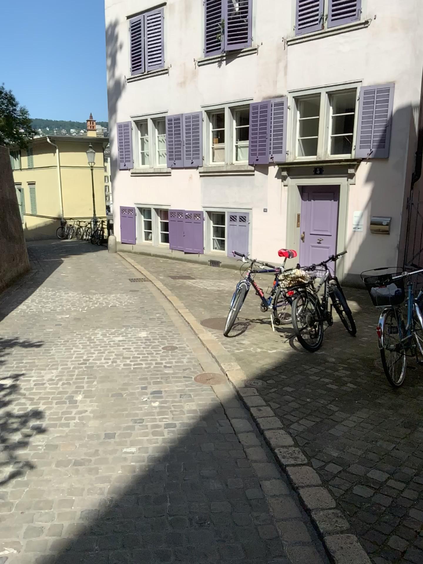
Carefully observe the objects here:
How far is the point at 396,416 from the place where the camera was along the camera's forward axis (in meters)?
3.47

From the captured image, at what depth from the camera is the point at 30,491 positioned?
251cm

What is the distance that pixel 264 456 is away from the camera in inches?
115

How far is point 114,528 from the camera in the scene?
223 cm

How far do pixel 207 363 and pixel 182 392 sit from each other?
27.2 inches

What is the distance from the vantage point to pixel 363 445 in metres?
3.04

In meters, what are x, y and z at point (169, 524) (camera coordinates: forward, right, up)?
(2.28, -0.21, -1.18)

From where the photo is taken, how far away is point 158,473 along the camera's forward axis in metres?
2.72

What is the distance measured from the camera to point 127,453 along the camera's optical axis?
2.93 m

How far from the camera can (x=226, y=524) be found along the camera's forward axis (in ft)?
7.50

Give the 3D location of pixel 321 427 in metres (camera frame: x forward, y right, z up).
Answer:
(3.27, 0.76, -1.02)

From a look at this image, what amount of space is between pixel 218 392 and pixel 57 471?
1.53 metres

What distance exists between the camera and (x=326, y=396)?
382 centimetres

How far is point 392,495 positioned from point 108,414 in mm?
1996

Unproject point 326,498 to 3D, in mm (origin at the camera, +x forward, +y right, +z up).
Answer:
(2447, 590, -1130)
